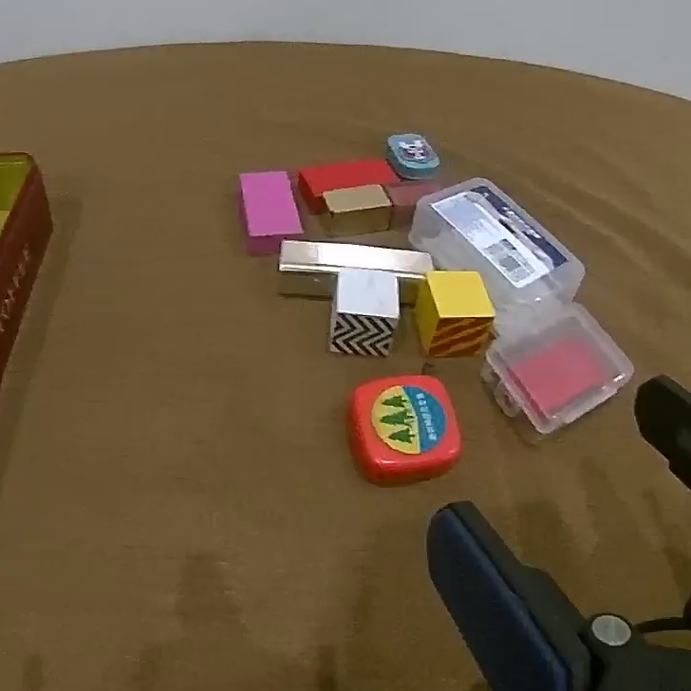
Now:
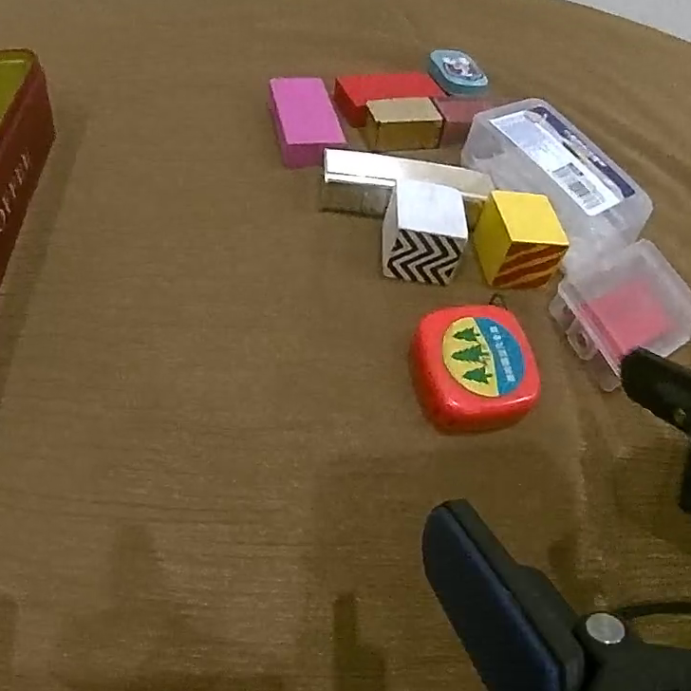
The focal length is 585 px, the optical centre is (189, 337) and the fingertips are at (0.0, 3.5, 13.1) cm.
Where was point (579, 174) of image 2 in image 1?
[511, 248]
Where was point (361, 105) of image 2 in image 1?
[319, 196]
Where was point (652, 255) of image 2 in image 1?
[584, 317]
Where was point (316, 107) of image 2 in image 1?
[279, 200]
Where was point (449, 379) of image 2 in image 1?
[377, 440]
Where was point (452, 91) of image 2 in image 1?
[405, 175]
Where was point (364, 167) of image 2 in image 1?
[314, 256]
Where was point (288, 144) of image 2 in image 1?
[251, 236]
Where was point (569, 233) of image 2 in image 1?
[496, 305]
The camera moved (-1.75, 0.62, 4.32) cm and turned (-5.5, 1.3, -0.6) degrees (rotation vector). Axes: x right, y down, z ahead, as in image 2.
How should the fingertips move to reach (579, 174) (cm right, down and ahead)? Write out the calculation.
Same point in image 1: (511, 248)
Lens distortion: too large to triangulate
Depth: about 20.8 cm
Right of the camera: about 17.2 cm
Down from the camera: about -7.2 cm
From the fingertips = (right, down, depth) - fingertips = (17.2, -7.2, 20.8) - (0.0, 3.5, 13.1) = (17.2, -10.7, 7.7) cm
Between the fingers? no
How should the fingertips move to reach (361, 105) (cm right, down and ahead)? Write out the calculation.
Same point in image 1: (319, 196)
Lens distortion: too large to triangulate
Depth: about 26.3 cm
Right of the camera: about 8.5 cm
Down from the camera: about -11.4 cm
From the fingertips = (right, down, depth) - fingertips = (8.5, -11.4, 26.3) - (0.0, 3.5, 13.1) = (8.5, -14.9, 13.2) cm
Between the fingers? no
